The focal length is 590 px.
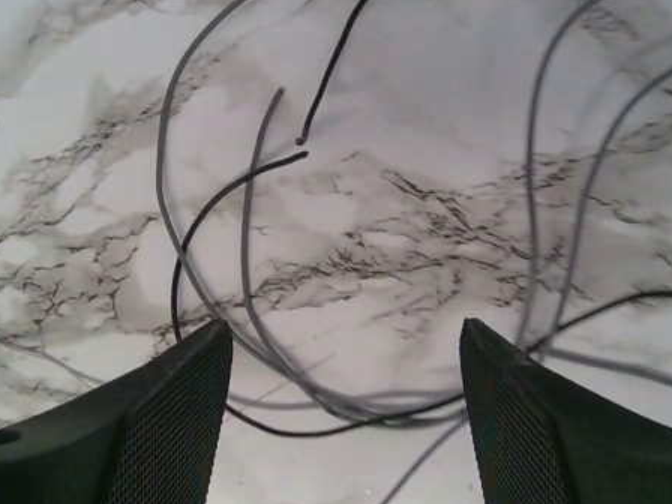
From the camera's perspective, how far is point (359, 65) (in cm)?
24.8

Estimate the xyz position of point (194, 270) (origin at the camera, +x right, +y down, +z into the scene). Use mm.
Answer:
(-63, 8, 267)

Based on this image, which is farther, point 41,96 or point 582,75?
point 41,96

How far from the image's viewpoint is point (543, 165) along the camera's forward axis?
0.235 m

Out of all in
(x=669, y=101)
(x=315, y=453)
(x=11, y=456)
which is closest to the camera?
(x=11, y=456)

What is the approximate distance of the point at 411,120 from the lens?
24.5cm

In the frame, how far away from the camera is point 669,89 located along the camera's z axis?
0.225m

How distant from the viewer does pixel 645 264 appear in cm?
22.9

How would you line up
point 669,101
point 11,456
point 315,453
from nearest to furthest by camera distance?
point 11,456 → point 669,101 → point 315,453

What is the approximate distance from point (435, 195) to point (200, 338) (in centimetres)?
14.1

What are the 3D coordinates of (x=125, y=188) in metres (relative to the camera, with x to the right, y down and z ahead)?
(-0.096, -0.029, 0.272)

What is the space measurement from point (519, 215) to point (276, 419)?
0.137m

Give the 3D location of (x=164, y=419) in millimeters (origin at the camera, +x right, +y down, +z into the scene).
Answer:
(-29, 28, 99)

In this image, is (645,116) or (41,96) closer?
(645,116)

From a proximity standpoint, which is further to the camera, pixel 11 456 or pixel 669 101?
pixel 669 101

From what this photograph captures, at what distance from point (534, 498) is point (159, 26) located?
24.9cm

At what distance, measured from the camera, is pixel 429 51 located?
24.2 centimetres

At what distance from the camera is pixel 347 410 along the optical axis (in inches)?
10.04

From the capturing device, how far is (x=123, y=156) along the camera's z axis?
0.271 m

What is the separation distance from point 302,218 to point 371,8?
0.092 meters

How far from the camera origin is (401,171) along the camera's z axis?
247 millimetres

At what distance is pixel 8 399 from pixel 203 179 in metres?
0.147
